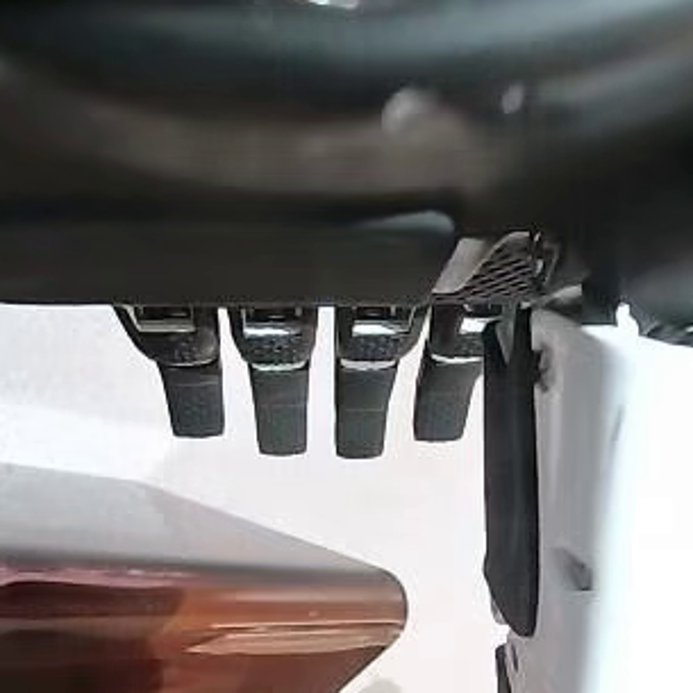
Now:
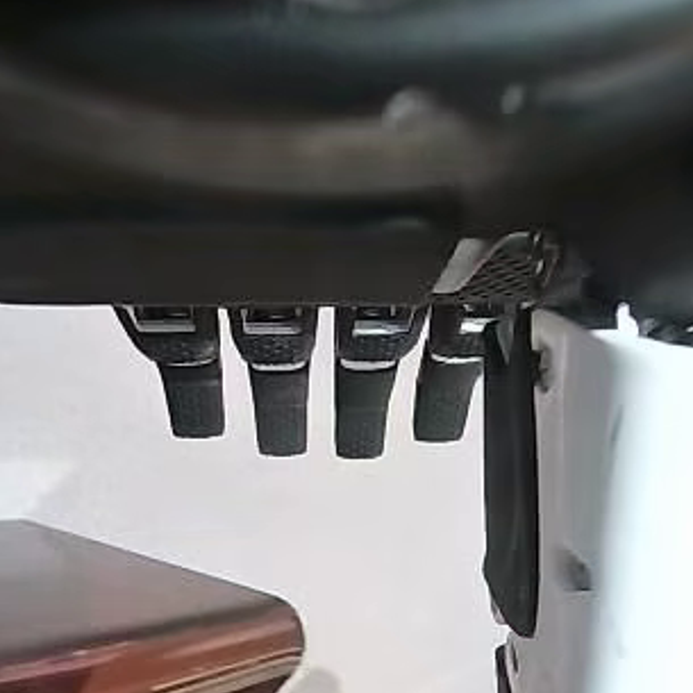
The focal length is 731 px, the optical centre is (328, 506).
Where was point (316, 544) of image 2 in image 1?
[401, 556]
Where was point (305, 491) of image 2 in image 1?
[397, 503]
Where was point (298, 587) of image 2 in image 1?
hidden
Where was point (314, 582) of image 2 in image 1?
hidden
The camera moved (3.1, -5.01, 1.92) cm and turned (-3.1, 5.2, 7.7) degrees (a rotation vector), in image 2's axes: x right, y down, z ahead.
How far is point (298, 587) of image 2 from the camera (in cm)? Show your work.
Same point in image 1: hidden, so can't triangulate
Depth by eye ≈ 105.7 cm
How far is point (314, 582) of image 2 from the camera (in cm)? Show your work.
Same point in image 1: hidden, so can't triangulate
Depth by eye ≈ 108.3 cm
